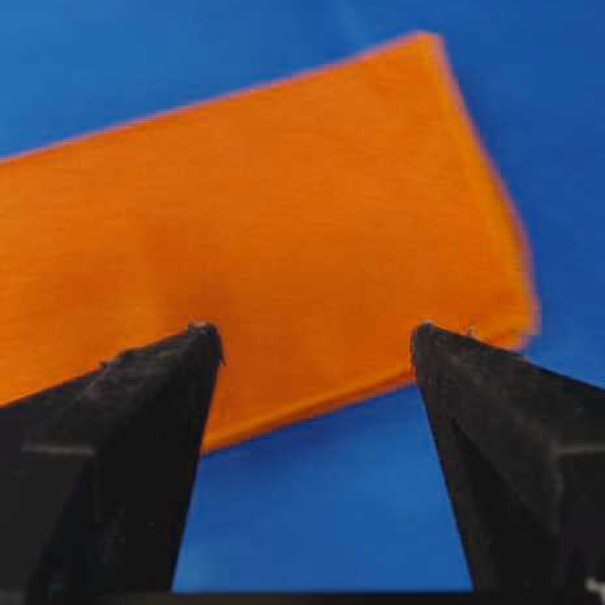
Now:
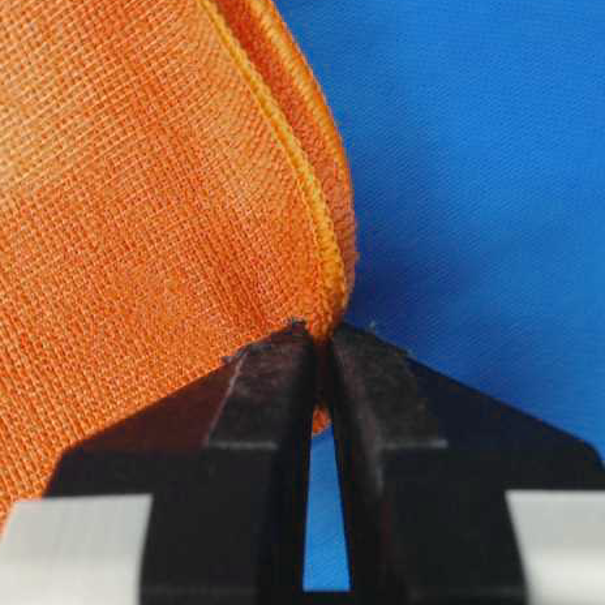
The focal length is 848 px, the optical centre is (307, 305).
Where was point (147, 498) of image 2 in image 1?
on the gripper
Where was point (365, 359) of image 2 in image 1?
on the gripper
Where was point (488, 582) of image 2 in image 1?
on the gripper
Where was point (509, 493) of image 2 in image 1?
on the gripper
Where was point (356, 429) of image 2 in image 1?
on the gripper
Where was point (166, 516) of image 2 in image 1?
on the gripper
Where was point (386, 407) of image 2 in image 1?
on the gripper
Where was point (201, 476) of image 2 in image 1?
on the gripper
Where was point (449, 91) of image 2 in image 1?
out of view
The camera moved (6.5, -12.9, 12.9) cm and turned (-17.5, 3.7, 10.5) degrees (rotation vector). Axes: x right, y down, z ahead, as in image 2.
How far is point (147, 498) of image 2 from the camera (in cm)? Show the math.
Match in image 1: it moves with the camera, so can't triangulate
Estimated depth ≈ 8.4 cm
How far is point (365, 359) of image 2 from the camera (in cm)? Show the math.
Match in image 1: it moves with the camera, so can't triangulate
Estimated depth ≈ 13.0 cm
